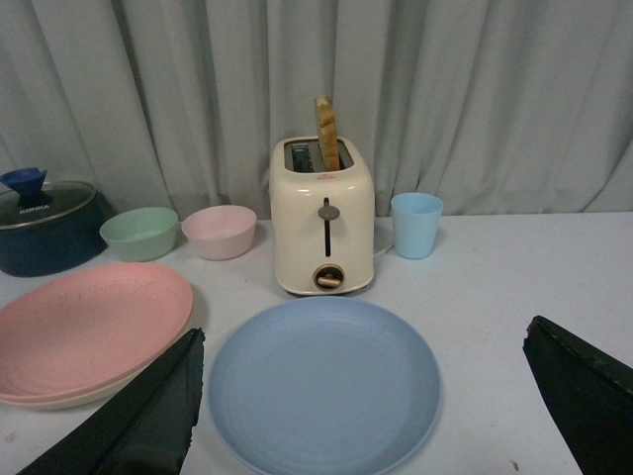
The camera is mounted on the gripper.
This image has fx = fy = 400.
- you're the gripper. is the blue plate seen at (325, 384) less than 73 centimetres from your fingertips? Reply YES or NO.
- YES.
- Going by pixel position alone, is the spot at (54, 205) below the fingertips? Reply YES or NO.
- NO.
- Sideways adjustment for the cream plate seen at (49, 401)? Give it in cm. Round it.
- 25 centimetres left.
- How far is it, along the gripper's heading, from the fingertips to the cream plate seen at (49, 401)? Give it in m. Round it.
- 0.16 metres.
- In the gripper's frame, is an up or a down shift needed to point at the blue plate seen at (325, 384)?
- Down.
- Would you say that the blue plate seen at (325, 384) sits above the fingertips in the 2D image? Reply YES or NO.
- NO.
